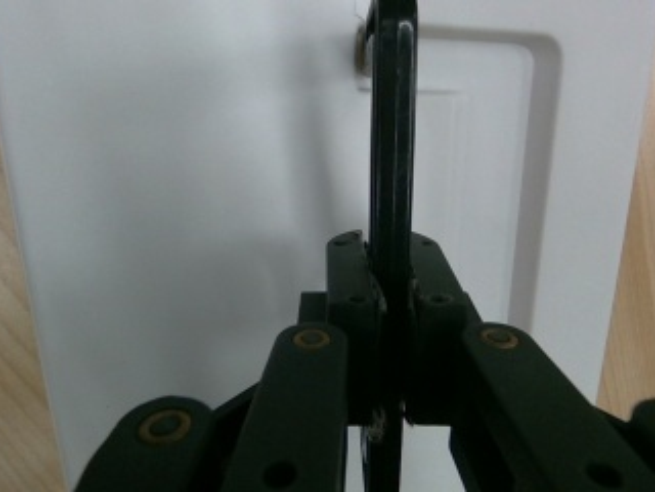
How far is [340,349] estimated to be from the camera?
70mm

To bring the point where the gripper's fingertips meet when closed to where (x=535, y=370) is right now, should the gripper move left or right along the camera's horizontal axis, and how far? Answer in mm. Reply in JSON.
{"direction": "right", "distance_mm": 18}

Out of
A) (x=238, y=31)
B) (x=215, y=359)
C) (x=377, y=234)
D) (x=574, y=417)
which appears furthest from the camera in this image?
(x=215, y=359)

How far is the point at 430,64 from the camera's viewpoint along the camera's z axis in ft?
0.524

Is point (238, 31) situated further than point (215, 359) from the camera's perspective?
No

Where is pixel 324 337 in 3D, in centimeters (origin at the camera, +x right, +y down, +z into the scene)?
(0.0, 1.5, 7.3)

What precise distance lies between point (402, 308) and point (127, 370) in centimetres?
12.0

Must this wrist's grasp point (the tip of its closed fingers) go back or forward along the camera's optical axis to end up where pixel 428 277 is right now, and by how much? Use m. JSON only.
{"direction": "back", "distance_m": 0.026}

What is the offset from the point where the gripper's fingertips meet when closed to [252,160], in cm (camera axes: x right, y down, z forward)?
(-3.8, -3.5, 4.0)

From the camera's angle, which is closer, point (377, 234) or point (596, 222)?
point (377, 234)

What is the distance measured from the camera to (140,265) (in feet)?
0.500

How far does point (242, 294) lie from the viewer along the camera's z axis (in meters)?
0.166

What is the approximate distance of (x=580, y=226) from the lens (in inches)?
7.25

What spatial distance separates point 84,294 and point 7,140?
0.054 metres

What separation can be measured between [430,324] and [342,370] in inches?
0.77

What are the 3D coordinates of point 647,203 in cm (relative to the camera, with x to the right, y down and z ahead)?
(14.0, -1.8, 18.8)

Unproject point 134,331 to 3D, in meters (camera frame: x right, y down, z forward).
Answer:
(-0.069, 0.030, 0.161)

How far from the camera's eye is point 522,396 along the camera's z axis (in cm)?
5.9

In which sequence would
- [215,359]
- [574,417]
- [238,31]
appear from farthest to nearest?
[215,359] → [238,31] → [574,417]

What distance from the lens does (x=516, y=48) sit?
16.5 cm

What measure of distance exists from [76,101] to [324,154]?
0.264ft

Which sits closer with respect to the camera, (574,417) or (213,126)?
(574,417)

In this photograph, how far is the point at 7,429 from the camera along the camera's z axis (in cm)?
16.1

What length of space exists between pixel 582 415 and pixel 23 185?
0.529ft

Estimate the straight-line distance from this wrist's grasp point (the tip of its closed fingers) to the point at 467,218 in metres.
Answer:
0.081

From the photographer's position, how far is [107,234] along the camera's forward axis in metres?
0.152
